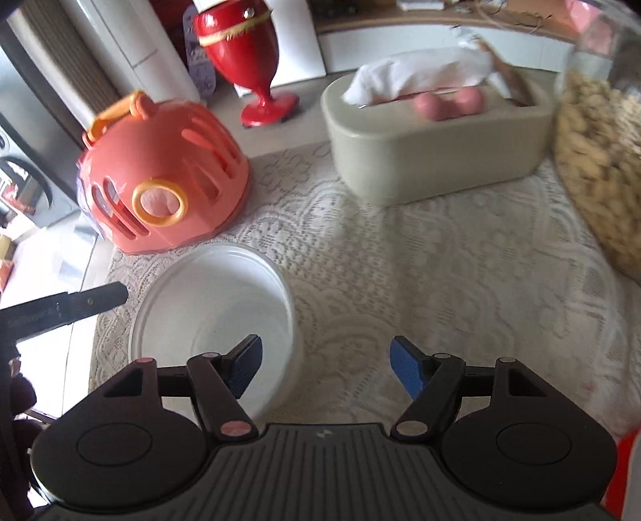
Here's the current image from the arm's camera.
Query: Depth estimate for the spot at (453, 133), please. Use inches. Round it. Return JSON.
Result: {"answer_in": 8}
Query: is the red vase near (244, 52) closer than 15 inches to the camera
Return JSON.
Result: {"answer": false}
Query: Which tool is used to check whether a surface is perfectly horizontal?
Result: A spirit level
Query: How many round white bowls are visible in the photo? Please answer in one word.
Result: One
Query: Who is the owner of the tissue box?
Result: The photo cannot show that.
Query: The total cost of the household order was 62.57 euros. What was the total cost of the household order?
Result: 62.57 euros
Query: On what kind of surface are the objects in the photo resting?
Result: They are resting on a surface covered with a pale, lace-patterned cloth.
